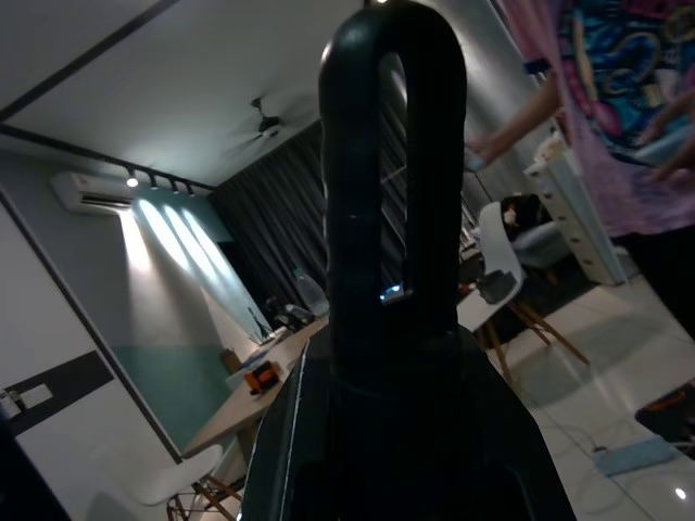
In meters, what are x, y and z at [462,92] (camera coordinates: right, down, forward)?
(0.018, -0.026, 0.069)

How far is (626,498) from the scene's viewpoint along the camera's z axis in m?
1.12

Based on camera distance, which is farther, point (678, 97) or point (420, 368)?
point (678, 97)

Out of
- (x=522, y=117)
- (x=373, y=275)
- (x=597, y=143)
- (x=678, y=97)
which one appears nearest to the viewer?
(x=373, y=275)

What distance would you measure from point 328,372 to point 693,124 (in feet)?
1.98

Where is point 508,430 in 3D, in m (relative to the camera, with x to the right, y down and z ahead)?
(0.026, 0.027, 0.070)

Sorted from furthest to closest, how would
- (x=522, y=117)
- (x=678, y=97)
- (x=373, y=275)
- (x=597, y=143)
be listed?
1. (x=522, y=117)
2. (x=597, y=143)
3. (x=678, y=97)
4. (x=373, y=275)

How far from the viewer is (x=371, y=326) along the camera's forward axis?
0.07 metres

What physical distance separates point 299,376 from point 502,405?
3.5 centimetres

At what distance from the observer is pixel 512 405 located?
0.07 meters

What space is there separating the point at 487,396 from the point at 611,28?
713mm

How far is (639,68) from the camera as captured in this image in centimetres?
59.2

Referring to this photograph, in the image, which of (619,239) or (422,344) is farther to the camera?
(619,239)

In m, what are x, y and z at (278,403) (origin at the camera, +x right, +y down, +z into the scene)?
(-0.012, 0.026, 0.078)

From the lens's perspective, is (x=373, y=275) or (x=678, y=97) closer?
(x=373, y=275)

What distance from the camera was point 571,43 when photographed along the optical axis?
65.9 centimetres

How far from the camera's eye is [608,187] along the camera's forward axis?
2.308 ft

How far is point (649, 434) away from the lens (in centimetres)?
126.0

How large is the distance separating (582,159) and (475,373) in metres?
0.79

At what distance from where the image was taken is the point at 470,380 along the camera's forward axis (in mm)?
74

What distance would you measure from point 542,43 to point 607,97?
187 millimetres

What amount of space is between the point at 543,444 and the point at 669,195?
2.275ft

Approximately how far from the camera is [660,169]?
0.55m
